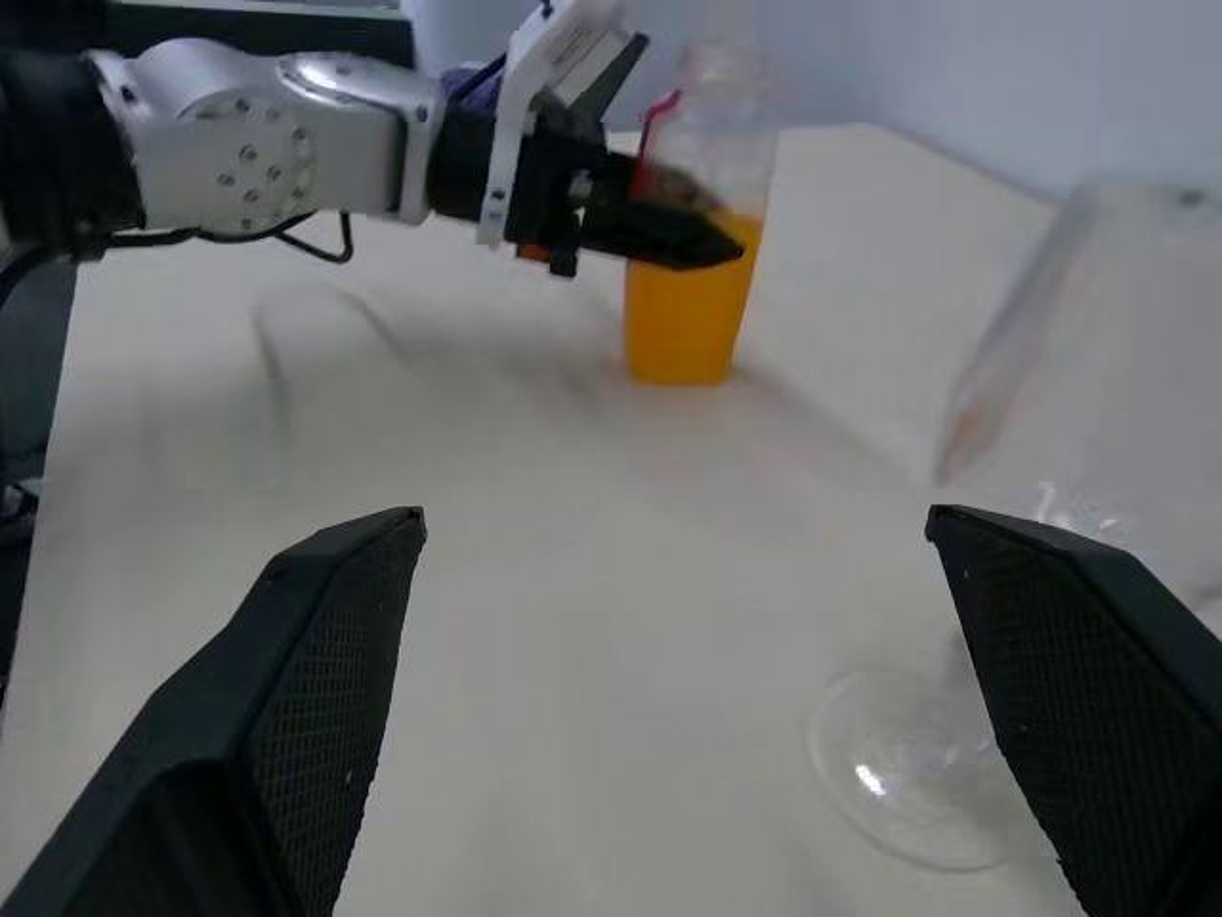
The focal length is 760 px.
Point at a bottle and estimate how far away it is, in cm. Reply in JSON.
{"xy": [711, 128], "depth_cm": 30.9}
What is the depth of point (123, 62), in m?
0.271
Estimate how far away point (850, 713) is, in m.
0.252
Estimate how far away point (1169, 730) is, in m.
0.061
